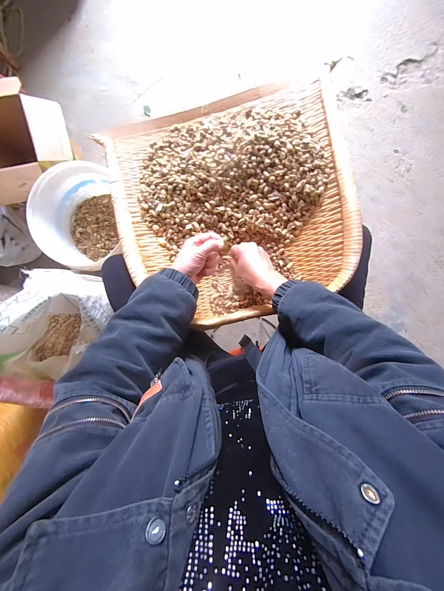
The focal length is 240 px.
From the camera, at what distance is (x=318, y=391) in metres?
0.248

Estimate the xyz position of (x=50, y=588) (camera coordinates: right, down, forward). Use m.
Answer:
(-0.096, 0.165, 0.135)

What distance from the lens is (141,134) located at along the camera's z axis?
58.2 centimetres

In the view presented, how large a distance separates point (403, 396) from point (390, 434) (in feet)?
0.211

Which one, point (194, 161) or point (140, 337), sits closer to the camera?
point (140, 337)

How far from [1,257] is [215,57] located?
1211 mm

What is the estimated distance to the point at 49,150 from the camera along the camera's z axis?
744 millimetres

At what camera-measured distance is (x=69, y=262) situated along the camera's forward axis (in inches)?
29.61

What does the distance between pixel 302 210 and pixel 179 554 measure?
1.783 feet

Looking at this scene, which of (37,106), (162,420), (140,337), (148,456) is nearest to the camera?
(148,456)

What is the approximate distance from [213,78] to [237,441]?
1.294m

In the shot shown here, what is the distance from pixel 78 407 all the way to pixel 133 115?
3.807 feet

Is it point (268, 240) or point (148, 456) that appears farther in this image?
point (268, 240)

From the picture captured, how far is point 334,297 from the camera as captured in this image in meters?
0.379

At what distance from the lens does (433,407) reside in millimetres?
221

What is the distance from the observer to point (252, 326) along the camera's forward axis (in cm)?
101.0

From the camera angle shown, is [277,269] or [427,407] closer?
[427,407]

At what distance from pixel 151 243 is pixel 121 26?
44.60 inches

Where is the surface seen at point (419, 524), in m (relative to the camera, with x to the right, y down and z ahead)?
(0.122, 0.143, 0.149)

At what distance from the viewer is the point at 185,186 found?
1.716 feet

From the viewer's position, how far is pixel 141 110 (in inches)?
39.20

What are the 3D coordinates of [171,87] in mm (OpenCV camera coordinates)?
(-212, -869, 999)

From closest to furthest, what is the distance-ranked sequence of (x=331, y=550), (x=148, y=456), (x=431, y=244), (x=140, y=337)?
(x=331, y=550), (x=148, y=456), (x=140, y=337), (x=431, y=244)
